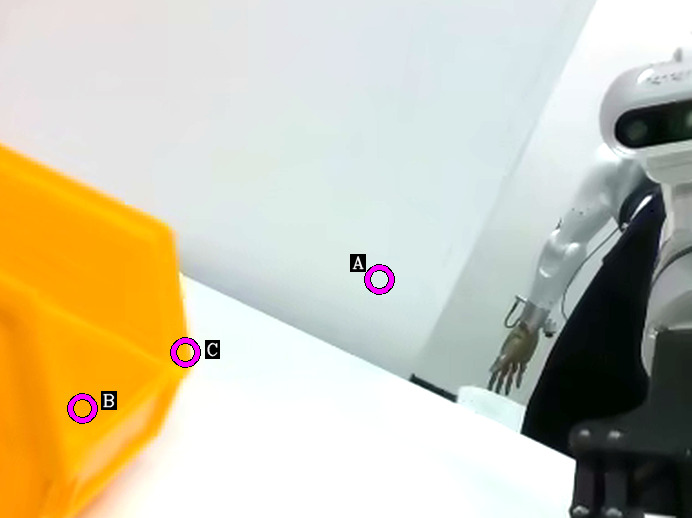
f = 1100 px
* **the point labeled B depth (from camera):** 52.3cm
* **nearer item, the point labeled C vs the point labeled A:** The point labeled C
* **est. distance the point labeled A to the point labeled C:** 33.4cm
